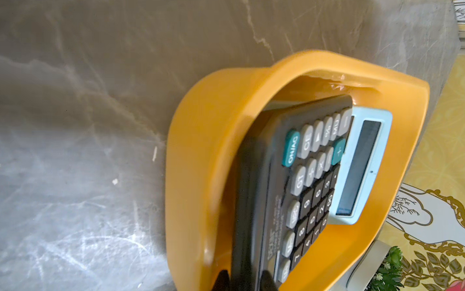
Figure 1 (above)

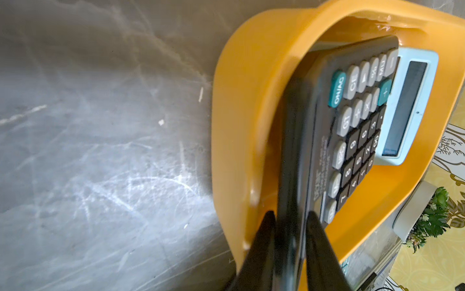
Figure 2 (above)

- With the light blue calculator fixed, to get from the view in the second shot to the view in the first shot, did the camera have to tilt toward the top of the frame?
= yes
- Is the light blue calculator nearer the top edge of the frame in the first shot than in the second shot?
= no
